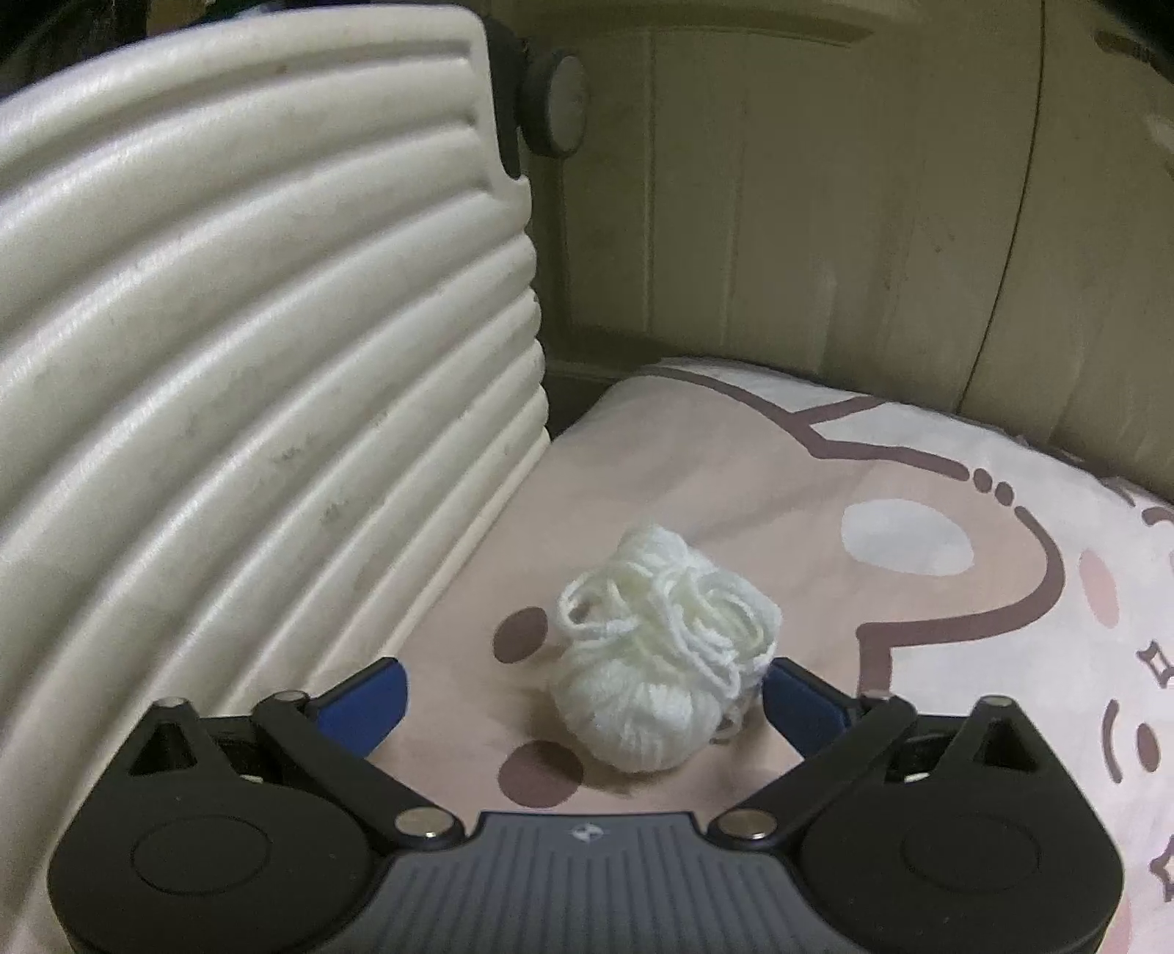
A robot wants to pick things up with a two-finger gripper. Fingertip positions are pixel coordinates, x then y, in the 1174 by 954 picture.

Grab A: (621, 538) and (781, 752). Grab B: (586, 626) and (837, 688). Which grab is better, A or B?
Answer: A

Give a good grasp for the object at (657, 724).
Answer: [[519, 660], [802, 678]]

